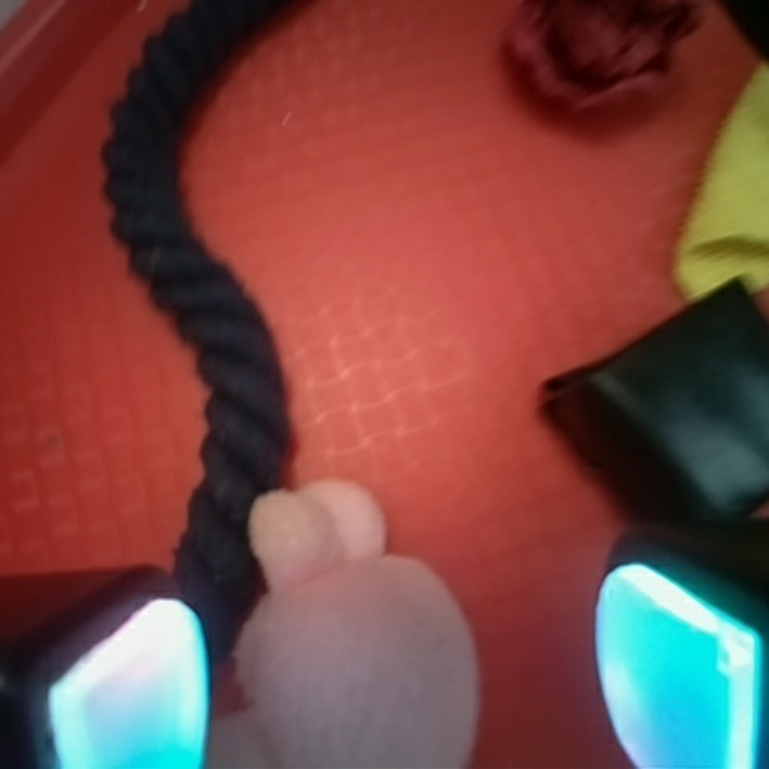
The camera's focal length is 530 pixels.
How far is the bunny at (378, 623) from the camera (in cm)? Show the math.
True span ≈ 3.8 cm
Opposite edges: (247, 623), (467, 623)
Apparent span = 467 - 247 = 220 px
Distance = focal length × true span / apparent span = 530 × 3.8 / 220 = 9.2 cm
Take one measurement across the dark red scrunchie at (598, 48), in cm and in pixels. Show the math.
True span ≈ 4.1 cm
Opposite edges: (505, 55), (672, 55)
Apparent span = 672 - 505 = 167 px
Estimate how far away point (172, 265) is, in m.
0.111
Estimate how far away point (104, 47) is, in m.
0.133
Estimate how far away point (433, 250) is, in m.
0.123
